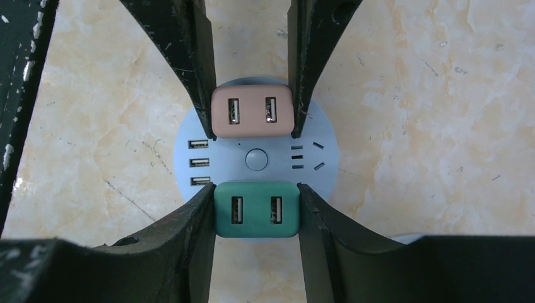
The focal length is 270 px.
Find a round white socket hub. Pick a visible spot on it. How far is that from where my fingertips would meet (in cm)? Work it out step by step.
Where the fingertips would meet: pixel (260, 191), depth ≈ 14.9 cm
Round white socket hub: pixel (270, 159), depth ≈ 17.8 cm
Forward = object depth - fingertip depth = 17.8 - 14.9 = 2.9 cm
Right of the fingertips ≈ 0.6 cm
Down from the fingertips ≈ -1.7 cm
Total distance = √(forward² + right² + down²) = √(2.9² + 0.6² + (-1.7)²) = 3.4 cm
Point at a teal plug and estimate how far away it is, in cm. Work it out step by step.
Position in the image: (257, 205)
Edge pixels: (214, 209), (299, 209)
Size in pixels = 299 - 214 = 85 px
Physical size ≈ 3.8 cm
Distance = focal length · physical size / size in pixels = 270 · 3.8 / 85 = 12.1 cm
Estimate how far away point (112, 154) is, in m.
0.201
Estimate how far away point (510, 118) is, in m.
0.218
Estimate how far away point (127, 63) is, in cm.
20.1
